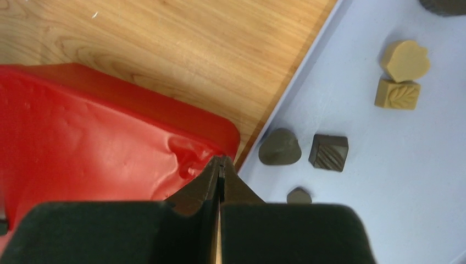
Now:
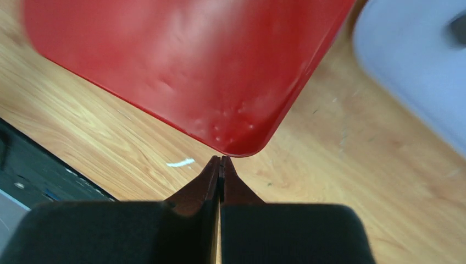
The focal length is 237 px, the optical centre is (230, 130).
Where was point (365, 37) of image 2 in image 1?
hidden
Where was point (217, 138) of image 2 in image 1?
out of view
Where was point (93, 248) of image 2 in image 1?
on the gripper
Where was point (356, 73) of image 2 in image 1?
hidden
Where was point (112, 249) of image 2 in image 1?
on the gripper
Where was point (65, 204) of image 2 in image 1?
on the gripper
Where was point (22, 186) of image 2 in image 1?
out of view
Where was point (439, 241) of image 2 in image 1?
out of view
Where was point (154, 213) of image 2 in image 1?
on the gripper
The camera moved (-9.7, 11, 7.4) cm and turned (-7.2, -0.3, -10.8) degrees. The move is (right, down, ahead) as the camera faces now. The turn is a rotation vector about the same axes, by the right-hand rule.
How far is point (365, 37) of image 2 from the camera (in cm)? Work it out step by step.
Same point in image 1: hidden, so can't triangulate
Estimated depth ≈ 16.5 cm
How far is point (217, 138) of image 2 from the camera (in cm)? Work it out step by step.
Same point in image 1: out of view, so can't triangulate
Estimated depth ≈ 14.8 cm
